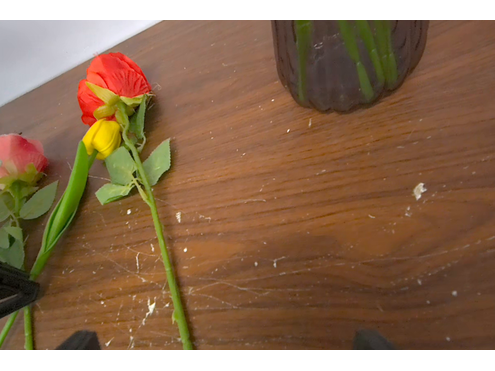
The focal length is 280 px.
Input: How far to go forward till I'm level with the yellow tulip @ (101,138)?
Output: 232 millimetres
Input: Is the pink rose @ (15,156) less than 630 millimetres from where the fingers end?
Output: yes
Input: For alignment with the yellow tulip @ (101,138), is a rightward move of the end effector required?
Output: no
